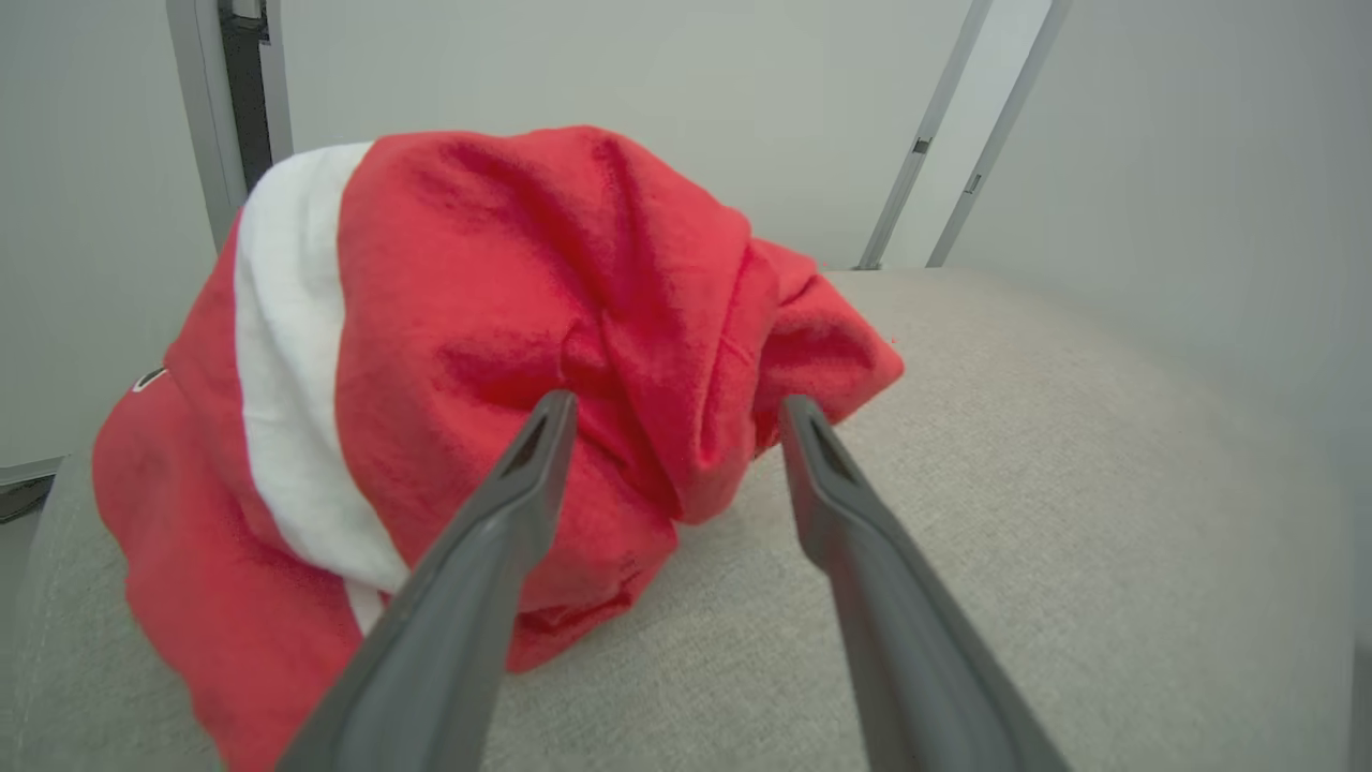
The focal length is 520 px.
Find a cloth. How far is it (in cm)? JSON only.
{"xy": [464, 271], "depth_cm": 12.2}
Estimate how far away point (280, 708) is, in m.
0.115
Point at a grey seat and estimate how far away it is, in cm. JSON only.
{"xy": [1117, 505], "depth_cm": 30.4}
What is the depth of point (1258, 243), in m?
0.623
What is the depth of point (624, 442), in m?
0.139
